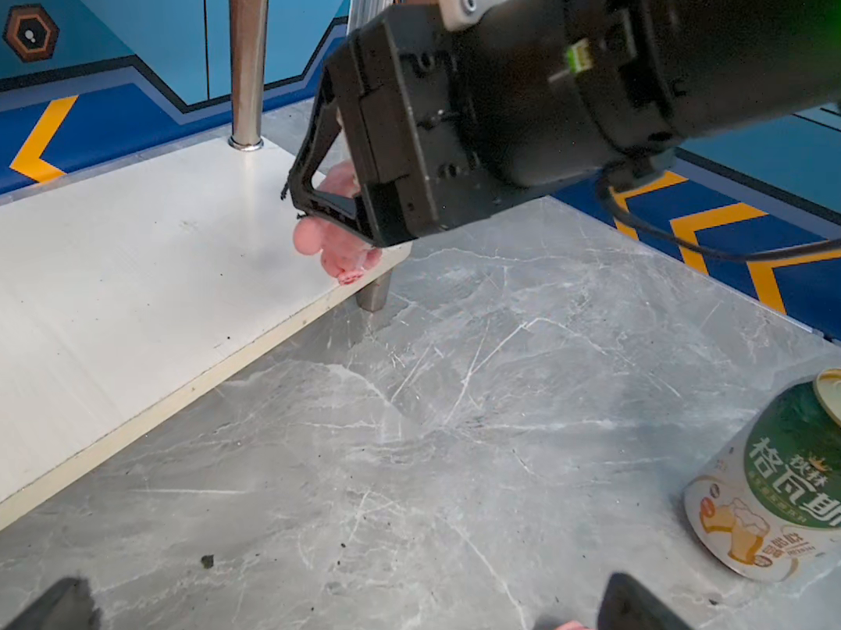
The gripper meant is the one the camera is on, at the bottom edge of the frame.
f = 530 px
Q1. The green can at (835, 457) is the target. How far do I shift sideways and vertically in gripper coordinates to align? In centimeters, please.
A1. It's 23.5 centimeters right and 8.4 centimeters down in the gripper's frame.

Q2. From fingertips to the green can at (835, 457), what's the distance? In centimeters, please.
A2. Something like 28.1 centimeters.

